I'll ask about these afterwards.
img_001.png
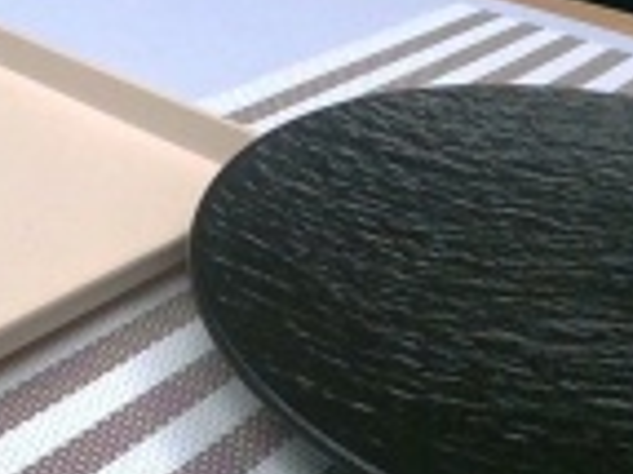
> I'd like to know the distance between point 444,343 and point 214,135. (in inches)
Approximately 4.8 inches.
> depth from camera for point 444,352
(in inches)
Approximately 8.6 inches.
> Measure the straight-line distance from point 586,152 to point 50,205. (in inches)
Approximately 6.5 inches.
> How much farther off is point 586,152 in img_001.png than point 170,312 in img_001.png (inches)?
Approximately 2.4 inches.
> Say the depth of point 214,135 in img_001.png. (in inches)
Approximately 12.2 inches.
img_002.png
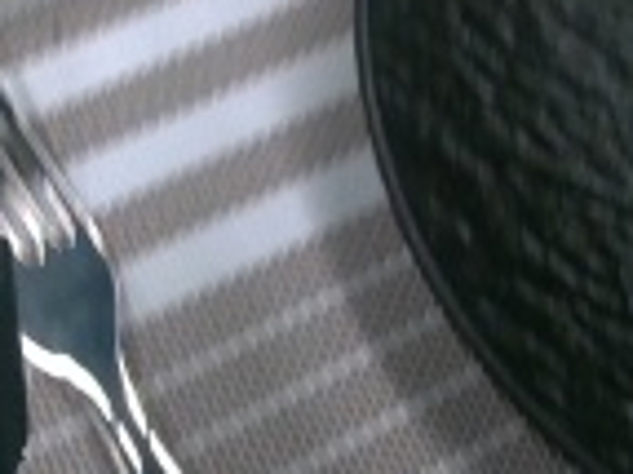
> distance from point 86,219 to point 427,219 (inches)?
Approximately 2.5 inches.
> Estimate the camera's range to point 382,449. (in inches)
Approximately 7.1 inches.
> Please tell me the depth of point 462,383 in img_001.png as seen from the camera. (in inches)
Approximately 8.2 inches.
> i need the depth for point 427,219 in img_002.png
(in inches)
Approximately 6.6 inches.
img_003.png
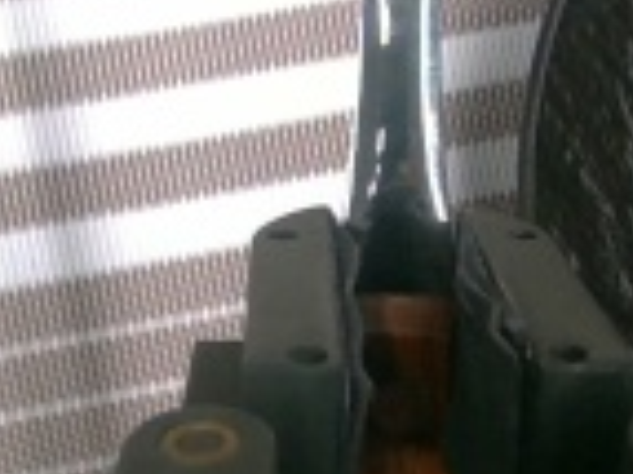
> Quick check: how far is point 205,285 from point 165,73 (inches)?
Approximately 1.7 inches.
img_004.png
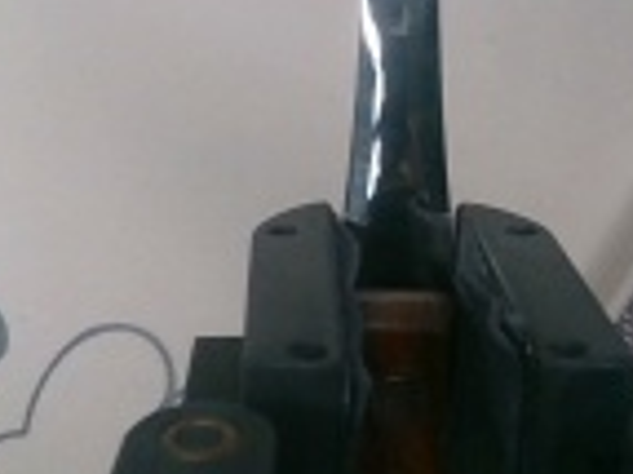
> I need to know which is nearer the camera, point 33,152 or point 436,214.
Point 436,214.
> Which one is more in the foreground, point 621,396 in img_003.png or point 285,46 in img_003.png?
Point 621,396 in img_003.png.
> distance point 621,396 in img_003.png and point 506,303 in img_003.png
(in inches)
Approximately 0.5 inches.
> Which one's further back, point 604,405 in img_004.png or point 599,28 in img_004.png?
Point 599,28 in img_004.png.
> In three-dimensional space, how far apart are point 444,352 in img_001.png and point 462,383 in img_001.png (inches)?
Approximately 0.4 inches.
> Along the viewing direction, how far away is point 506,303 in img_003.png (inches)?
Approximately 3.3 inches.
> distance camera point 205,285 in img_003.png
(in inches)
Approximately 7.7 inches.
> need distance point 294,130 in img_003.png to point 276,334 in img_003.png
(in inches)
Approximately 4.8 inches.
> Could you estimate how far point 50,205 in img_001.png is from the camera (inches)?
Approximately 10.9 inches.
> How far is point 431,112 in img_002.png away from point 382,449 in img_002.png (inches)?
Approximately 2.5 inches.
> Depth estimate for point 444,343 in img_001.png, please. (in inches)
Approximately 8.7 inches.
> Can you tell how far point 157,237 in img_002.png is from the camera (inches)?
Approximately 7.2 inches.
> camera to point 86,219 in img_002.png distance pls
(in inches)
Approximately 7.2 inches.
